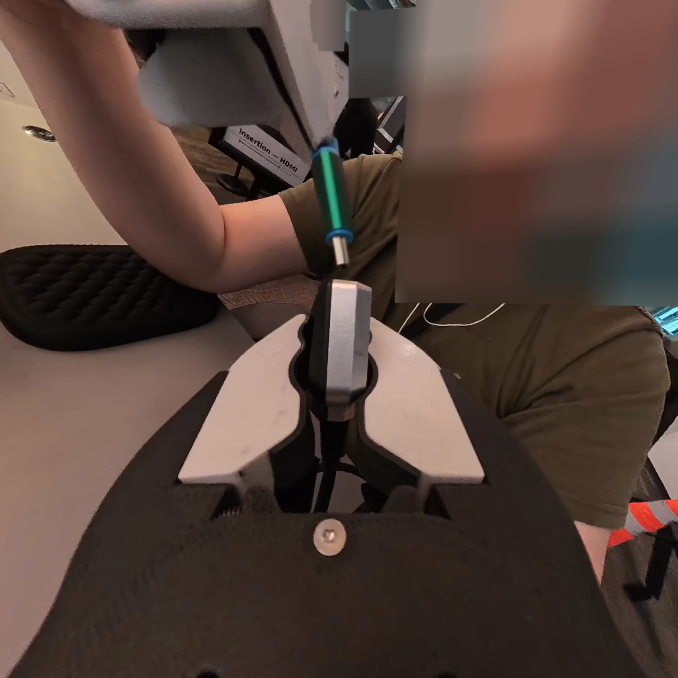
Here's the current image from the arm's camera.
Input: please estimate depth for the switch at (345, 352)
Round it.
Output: roughly 9 cm
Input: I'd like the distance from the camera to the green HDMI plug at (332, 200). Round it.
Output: roughly 9 cm
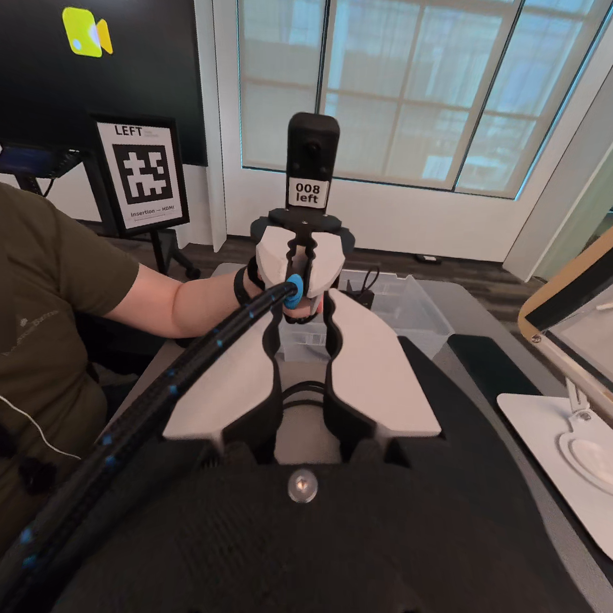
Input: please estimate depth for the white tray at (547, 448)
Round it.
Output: roughly 37 cm
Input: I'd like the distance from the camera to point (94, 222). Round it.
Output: roughly 251 cm
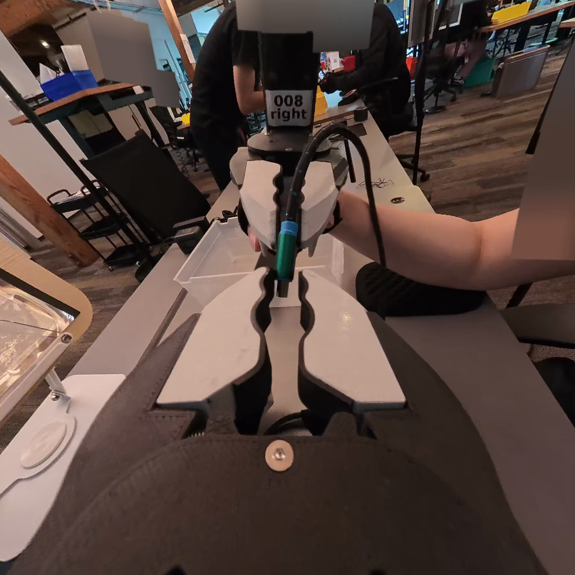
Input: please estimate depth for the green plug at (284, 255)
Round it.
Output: roughly 13 cm
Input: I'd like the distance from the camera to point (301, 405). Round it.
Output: roughly 32 cm
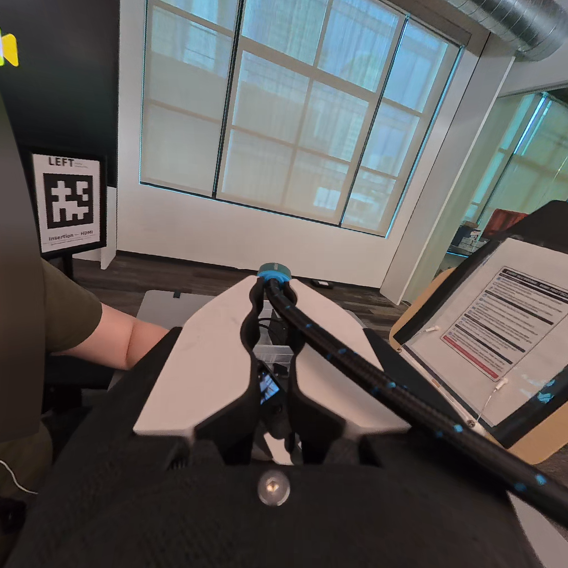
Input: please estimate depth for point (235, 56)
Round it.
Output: roughly 255 cm
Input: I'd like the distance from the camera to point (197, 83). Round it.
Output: roughly 254 cm
